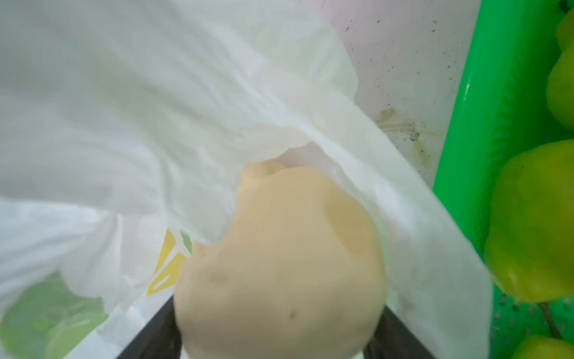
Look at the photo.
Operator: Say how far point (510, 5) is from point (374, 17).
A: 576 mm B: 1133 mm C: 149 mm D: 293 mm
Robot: C: 149 mm
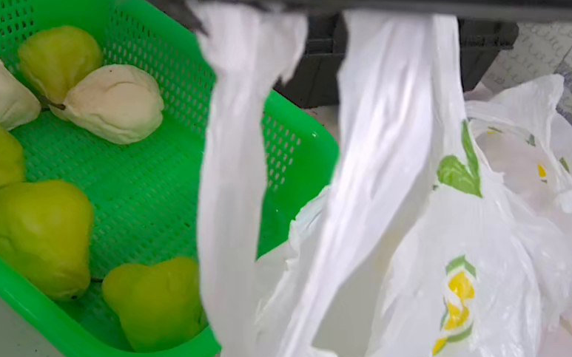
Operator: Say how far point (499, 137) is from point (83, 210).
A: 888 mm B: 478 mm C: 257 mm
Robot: B: 478 mm
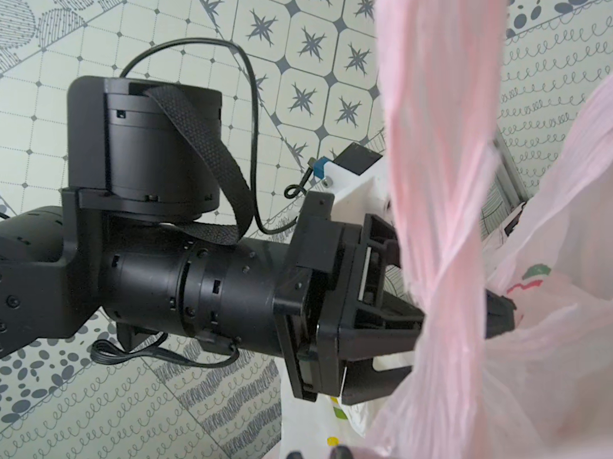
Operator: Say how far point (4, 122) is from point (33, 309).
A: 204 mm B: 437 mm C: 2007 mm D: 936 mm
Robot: B: 437 mm
